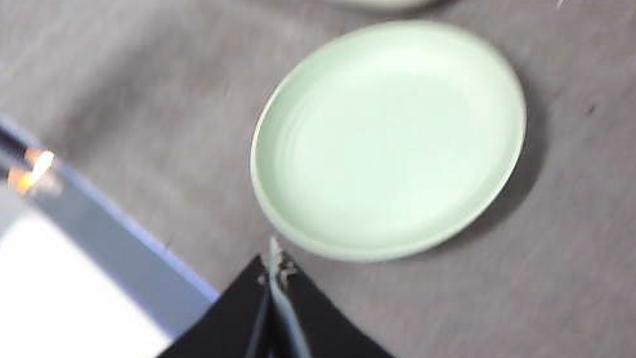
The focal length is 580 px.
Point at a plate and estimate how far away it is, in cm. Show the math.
Pixel: (392, 139)
Edges: (260, 205), (516, 76)
Size in pixels = √((516 − 260)² + (205 − 76)²) = 287 px
True size ≈ 20.0 cm
Distance = focal length × true size / size in pixels = 580 × 20.0 / 287 = 40.4 cm
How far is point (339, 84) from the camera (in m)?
0.478
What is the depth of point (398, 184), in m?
0.413
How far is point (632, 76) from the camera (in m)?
0.383
